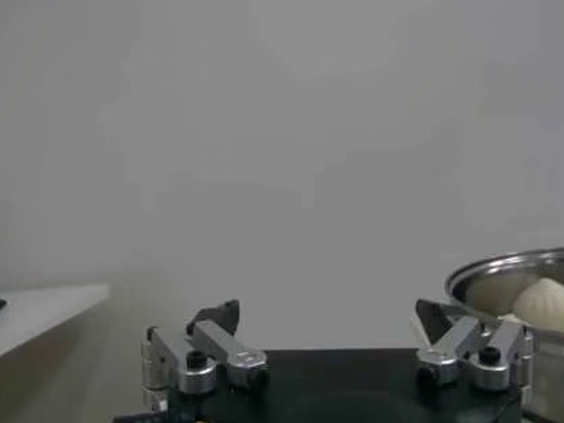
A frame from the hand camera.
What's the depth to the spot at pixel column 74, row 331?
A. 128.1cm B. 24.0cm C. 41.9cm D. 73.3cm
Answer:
D.
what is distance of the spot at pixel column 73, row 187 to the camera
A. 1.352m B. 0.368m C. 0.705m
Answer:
C.
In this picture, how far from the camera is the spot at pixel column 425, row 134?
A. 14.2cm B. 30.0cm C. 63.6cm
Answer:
C.
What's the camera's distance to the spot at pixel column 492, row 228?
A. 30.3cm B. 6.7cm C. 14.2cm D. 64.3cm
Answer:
D.
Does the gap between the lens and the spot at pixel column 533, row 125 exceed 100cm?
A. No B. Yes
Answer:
A.
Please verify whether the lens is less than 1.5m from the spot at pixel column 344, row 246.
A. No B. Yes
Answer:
B.
